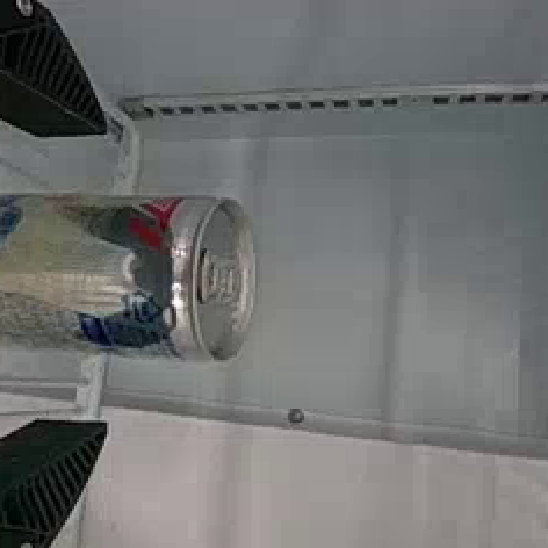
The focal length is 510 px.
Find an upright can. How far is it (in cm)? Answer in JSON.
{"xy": [68, 272], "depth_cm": 14.6}
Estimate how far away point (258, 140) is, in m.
0.338
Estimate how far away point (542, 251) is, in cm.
28.9
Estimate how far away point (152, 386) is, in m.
0.328
